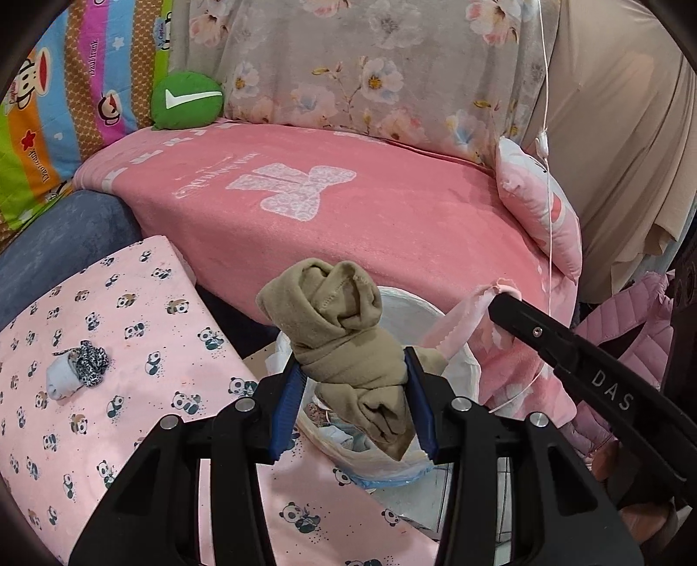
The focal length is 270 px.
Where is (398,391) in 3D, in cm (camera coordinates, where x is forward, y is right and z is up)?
(9.6, 1.7, -4.0)

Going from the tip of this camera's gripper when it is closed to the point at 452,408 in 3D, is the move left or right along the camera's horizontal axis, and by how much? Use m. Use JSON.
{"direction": "right", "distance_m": 0.029}

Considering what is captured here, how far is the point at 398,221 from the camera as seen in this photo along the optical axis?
0.478 m

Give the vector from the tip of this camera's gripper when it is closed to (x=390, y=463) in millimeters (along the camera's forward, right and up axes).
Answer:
(78, 33, -130)

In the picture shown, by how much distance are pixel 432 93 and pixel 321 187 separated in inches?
22.09

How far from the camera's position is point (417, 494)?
74.2 centimetres

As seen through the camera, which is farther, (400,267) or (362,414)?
(400,267)

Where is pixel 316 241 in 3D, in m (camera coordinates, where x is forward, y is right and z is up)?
(0.405, -0.059, 0.068)

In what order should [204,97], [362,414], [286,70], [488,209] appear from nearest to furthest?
[362,414]
[488,209]
[286,70]
[204,97]

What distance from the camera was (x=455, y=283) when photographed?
38.9 centimetres

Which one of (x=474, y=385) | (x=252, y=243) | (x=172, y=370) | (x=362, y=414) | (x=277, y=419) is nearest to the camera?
(x=277, y=419)

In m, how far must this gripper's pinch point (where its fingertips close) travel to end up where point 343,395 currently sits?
0.039

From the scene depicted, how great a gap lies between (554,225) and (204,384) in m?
0.762

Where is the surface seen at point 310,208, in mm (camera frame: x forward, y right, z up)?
(453, -77, 135)

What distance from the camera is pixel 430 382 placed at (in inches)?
3.39

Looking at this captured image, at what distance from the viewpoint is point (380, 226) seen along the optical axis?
1.494 feet

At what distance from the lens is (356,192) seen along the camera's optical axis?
1.739 ft

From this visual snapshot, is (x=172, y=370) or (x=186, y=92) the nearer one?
(x=172, y=370)

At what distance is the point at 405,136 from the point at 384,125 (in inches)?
3.44

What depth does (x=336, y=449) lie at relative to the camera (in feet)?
0.699

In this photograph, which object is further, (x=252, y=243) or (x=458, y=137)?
(x=458, y=137)

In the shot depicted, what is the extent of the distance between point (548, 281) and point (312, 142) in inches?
31.80

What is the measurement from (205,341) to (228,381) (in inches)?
2.49

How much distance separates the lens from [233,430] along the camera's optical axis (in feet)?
0.204

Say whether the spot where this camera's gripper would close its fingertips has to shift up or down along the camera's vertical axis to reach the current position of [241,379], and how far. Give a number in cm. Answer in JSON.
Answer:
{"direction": "down", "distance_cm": 6.7}

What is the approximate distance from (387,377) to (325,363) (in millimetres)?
23

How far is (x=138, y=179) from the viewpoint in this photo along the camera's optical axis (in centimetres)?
47.5
